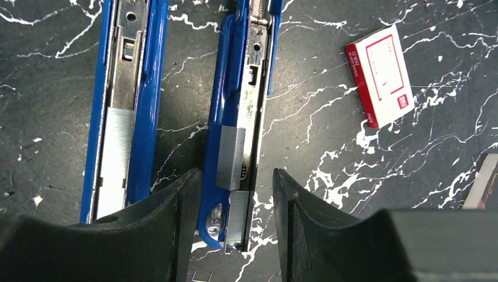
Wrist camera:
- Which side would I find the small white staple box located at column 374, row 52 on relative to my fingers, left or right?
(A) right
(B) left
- A
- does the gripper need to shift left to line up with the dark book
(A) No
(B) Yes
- A
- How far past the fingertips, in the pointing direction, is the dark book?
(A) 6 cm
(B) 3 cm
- B
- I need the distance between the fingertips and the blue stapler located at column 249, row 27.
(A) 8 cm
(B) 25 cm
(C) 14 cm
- A
